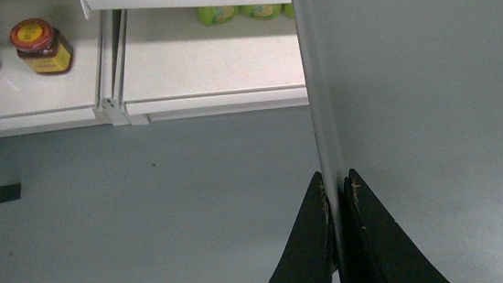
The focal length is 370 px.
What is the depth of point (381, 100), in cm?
11.4
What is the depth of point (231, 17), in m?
0.890
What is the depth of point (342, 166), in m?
0.102
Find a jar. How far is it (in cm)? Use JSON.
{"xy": [41, 46], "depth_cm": 70.4}
